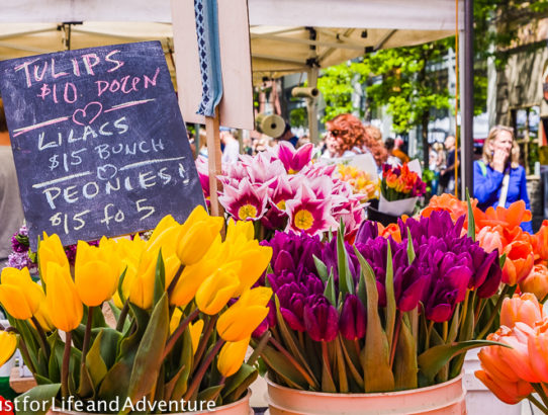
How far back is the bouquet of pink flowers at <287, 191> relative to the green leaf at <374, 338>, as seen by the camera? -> 0.82 metres
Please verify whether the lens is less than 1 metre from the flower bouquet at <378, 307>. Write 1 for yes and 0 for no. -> 0
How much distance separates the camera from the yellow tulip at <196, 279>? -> 1.57 metres
